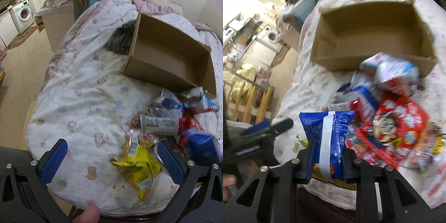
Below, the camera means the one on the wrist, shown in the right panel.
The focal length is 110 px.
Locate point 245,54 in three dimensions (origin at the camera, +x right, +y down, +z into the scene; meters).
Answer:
(-1.917, -1.301, 1.437)

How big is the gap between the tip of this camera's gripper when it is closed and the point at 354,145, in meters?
0.089

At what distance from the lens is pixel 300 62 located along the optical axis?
0.416 meters

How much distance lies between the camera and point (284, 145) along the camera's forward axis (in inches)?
11.01

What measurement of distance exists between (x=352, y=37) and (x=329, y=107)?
0.806 feet

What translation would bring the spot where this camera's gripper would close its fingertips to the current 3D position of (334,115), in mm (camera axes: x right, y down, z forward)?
(8, -36, -13)

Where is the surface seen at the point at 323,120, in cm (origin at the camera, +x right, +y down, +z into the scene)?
(-1.1, 0.9, 10.7)

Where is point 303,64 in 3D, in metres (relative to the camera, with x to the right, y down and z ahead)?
(-0.130, -0.204, 0.410)

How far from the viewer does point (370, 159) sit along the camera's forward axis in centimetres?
17.0

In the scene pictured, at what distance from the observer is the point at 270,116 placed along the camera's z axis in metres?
1.352

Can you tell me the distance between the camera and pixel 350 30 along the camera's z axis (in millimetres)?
287

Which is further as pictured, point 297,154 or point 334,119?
point 297,154

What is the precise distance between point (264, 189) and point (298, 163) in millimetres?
35

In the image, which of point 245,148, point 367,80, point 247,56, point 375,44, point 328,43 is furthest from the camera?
point 247,56

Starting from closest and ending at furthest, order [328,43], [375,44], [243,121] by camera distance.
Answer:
[375,44] → [328,43] → [243,121]

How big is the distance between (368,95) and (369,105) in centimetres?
1.7

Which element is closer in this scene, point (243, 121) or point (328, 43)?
point (328, 43)

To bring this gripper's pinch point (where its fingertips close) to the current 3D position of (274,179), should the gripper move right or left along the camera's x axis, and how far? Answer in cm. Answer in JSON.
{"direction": "left", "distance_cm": 3.5}

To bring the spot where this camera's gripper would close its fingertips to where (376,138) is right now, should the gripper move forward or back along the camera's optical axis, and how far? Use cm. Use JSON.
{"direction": "forward", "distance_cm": 2.9}

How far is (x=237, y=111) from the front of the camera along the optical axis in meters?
1.185

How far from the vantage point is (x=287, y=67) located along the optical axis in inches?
62.41

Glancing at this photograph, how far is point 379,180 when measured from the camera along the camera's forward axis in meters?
0.062

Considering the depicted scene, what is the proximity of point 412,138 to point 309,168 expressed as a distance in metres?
0.170

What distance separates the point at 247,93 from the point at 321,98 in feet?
6.557

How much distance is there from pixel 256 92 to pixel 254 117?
449mm

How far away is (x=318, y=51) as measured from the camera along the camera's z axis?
0.253 meters

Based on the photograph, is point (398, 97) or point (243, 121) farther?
point (243, 121)
